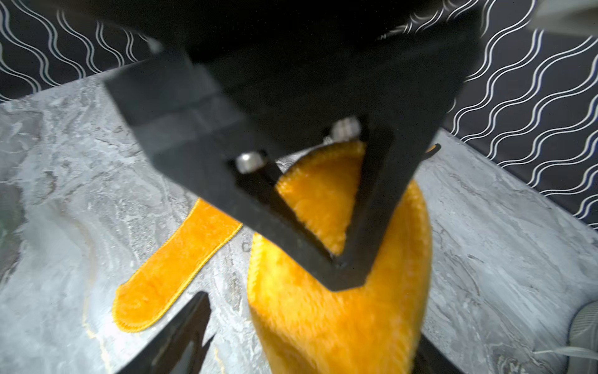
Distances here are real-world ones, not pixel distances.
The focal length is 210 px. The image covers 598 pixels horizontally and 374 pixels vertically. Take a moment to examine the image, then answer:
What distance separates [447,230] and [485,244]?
5.8 centimetres

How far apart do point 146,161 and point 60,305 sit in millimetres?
189

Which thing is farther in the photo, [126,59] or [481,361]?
[126,59]

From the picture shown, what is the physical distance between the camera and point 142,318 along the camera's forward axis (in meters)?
0.228

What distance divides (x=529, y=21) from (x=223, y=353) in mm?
621

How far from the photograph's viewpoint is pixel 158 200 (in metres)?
0.303

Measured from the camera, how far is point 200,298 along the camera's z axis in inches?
3.40

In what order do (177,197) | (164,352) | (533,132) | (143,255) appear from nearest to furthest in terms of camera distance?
(164,352) → (143,255) → (177,197) → (533,132)

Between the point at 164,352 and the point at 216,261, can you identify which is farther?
the point at 216,261

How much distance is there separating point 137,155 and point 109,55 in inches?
11.67

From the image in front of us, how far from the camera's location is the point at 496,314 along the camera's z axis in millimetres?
275

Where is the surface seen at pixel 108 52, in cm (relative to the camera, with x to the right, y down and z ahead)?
(-39.9, -26.7, 46.0)

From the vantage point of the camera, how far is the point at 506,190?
384 millimetres

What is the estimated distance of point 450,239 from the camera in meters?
0.323

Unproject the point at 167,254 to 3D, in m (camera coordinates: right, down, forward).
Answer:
(-0.153, 0.084, 0.262)

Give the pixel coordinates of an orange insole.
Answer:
[340,311]

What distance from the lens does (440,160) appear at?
407 mm

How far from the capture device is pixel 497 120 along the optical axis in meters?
0.410
